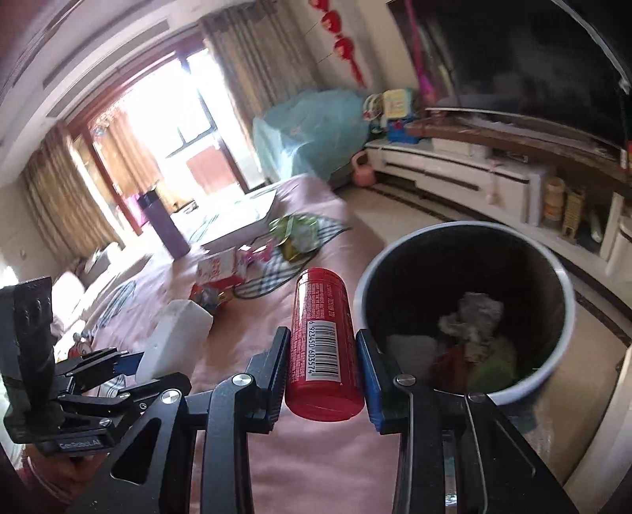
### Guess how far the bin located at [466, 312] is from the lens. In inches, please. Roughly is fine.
10 in

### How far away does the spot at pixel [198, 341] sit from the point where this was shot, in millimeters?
151 mm

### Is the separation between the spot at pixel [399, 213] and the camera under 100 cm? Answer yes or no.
no

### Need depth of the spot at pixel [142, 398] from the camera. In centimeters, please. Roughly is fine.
10 cm

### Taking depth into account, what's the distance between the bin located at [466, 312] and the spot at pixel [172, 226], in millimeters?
641 mm

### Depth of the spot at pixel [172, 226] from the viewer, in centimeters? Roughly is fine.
53 cm

